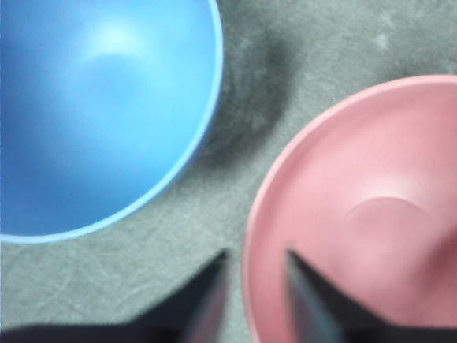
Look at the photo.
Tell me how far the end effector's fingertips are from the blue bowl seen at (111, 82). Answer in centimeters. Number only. 13.7
